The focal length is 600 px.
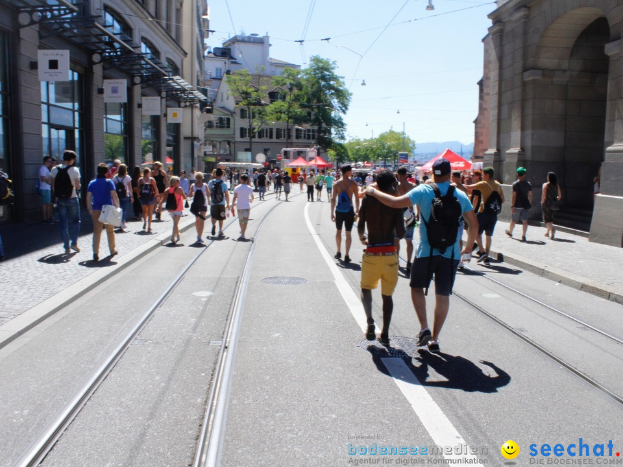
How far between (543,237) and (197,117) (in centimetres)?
3423

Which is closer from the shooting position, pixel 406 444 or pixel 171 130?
pixel 406 444

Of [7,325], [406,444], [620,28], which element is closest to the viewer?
[406,444]

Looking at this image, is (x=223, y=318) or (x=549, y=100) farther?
(x=549, y=100)

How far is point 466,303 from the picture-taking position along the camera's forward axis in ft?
25.8

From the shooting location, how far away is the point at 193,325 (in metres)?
6.58

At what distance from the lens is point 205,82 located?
78644 millimetres

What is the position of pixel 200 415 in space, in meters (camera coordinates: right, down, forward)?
(-0.78, 1.28, 4.19)

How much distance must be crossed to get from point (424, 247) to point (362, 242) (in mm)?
764

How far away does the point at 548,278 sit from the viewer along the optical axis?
33.1 feet

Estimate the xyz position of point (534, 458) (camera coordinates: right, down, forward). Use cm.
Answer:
(135, 136, 364)

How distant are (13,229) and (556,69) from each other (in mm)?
15891

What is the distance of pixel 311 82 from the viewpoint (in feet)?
259

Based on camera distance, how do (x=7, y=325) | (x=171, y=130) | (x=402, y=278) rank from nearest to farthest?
(x=7, y=325), (x=402, y=278), (x=171, y=130)

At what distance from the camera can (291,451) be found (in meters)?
3.66

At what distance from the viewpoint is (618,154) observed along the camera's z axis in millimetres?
13812

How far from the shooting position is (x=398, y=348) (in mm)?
5793

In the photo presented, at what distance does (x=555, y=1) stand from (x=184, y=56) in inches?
965

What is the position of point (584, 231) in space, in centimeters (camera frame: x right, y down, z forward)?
(700, -4, 1549)

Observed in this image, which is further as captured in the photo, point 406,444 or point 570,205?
point 570,205

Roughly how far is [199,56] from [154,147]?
20926 mm

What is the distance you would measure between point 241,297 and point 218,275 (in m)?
1.84

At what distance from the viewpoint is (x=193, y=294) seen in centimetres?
824
